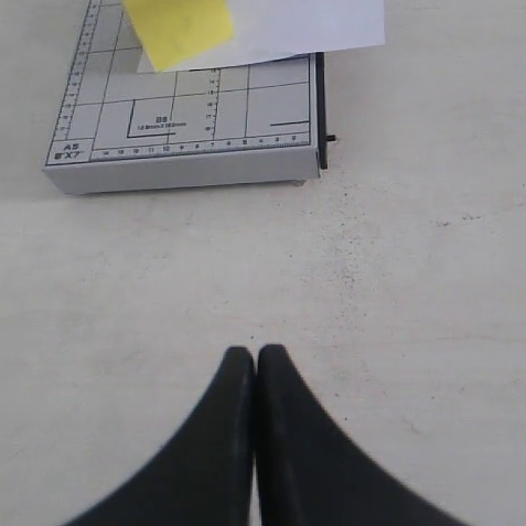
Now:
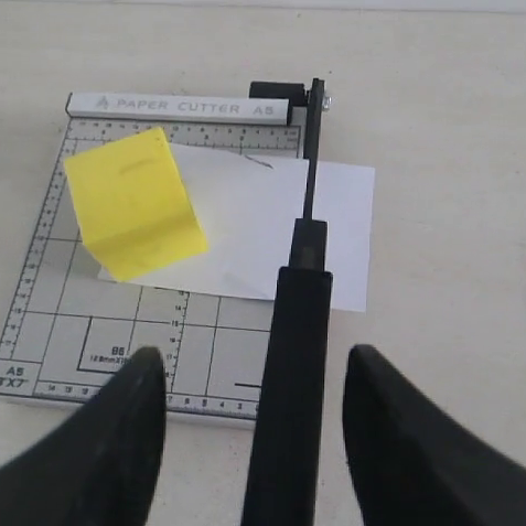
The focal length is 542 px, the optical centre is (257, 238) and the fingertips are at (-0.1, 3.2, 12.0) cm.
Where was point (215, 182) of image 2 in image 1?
out of view
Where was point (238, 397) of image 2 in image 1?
[275, 133]
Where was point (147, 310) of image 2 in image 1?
[184, 87]
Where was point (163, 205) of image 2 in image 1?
out of view
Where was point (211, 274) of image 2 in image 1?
[238, 52]
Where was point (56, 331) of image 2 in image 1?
[105, 114]
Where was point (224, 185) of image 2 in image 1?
out of view
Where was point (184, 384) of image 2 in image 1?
[224, 132]
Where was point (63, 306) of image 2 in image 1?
[108, 96]
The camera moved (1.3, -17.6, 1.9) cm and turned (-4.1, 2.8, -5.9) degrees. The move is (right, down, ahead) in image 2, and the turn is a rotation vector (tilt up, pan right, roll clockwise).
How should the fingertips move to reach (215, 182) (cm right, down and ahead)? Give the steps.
In image 1: out of view, so can't triangulate
Depth: about 37.1 cm
Right of the camera = (x - centre x) * depth / focal length = (215 - 257) * 37.1 / 542 = -2.9 cm
Down from the camera = (y - centre y) * depth / focal length = (182 - 238) * 37.1 / 542 = -3.8 cm
Offset = (right, down, depth) - fingertips = (-2.9, -3.8, 37.1) - (-0.1, 3.2, 12.0) = (-2.8, -7.0, 25.1) cm
Is that point where the fingertips would close? no
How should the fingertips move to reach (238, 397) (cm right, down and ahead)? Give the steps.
In image 1: (275, 133)
Lens distortion: small
Corrected for the turn = (275, 133) rotated by (4.1, -2.8, 5.9) degrees = (262, 93)
Parallax in y = 93 - 397 = -304 px
Pixels from centre = 93 - 238 = -145 px
Depth = (focal length * move down - pixels from centre * move ahead) / parallax = (542 * (-17.6) - (-145) * 1.9) / (-304) = (-9539.2 - (-275.5)) / (-304) = -9263.7 / (-304) = 30.5 cm
Right of the camera = (x - centre x) * depth / focal length = (238 - 257) * 30.5 / 542 = -1.1 cm
Down from the camera = (y - centre y) * depth / focal length = (397 - 238) * 30.5 / 542 = 8.9 cm
Offset = (right, down, depth) - fingertips = (-1.1, 8.9, 30.5) - (-0.1, 3.2, 12.0) = (-1.0, 5.7, 18.5) cm
Is that point where the fingertips would close? no
